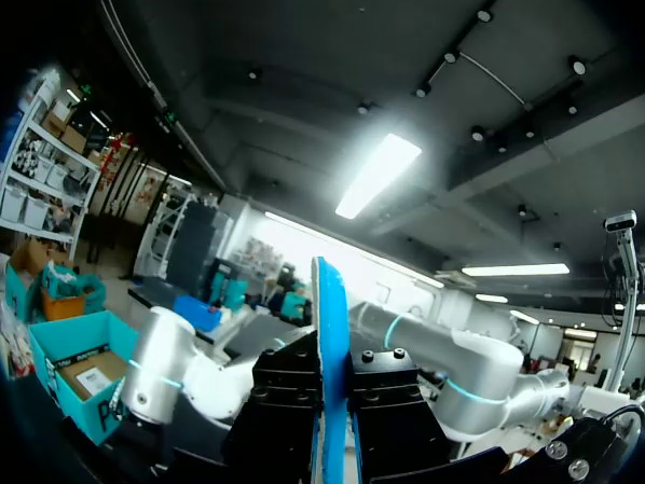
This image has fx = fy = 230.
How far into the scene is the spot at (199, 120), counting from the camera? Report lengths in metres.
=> The spot at (199, 120) sits about 2.649 metres away.
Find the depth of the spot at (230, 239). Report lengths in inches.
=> Maybe 187.4 inches.
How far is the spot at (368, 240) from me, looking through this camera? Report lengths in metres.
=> 4.670 metres or so.
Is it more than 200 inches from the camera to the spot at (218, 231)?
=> No.
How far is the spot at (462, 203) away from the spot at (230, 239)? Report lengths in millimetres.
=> About 4444 millimetres apart.
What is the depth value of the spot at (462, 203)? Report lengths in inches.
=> About 94.0 inches from the camera.
